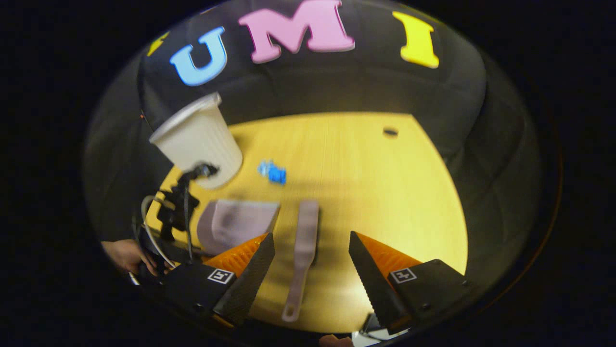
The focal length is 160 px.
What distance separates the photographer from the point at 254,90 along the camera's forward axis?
0.495 meters

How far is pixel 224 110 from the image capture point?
0.571 meters

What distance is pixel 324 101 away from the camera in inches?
21.60

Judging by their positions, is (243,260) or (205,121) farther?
(205,121)

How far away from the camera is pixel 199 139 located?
0.995 ft

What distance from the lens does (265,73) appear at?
432 mm

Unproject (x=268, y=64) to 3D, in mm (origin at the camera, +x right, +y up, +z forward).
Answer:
(-144, 458, 394)

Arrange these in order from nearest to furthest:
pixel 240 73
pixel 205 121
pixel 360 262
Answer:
pixel 360 262 < pixel 205 121 < pixel 240 73

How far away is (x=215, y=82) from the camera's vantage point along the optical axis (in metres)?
0.428

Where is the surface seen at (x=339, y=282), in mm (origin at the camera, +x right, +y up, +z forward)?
(54, -212, 211)

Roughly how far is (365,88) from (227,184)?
629mm

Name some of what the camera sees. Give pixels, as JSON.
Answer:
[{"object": "broom", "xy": [304, 250]}]

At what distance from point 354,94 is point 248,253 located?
639mm

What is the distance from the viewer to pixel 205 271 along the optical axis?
0.211ft

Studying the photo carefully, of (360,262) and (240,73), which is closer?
(360,262)

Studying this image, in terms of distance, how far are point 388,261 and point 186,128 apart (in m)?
0.437

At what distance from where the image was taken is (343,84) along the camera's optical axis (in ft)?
1.540

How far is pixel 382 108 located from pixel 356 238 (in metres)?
0.637
